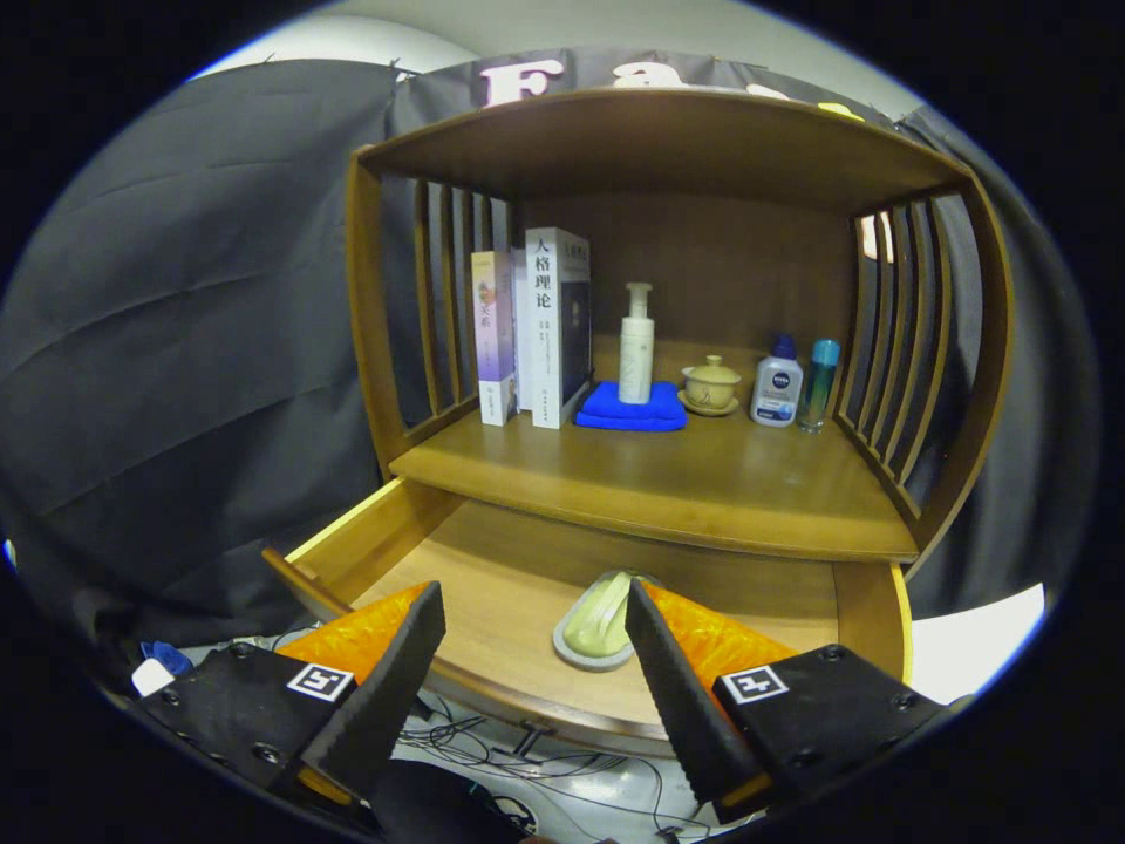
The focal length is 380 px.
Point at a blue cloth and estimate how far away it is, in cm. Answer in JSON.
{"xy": [607, 414], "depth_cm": 43.8}
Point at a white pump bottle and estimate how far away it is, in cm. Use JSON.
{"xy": [638, 329], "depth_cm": 44.4}
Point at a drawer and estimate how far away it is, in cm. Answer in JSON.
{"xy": [513, 560], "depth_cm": 38.4}
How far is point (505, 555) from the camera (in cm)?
39.2
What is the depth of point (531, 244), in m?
0.356
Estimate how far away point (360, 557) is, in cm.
32.5
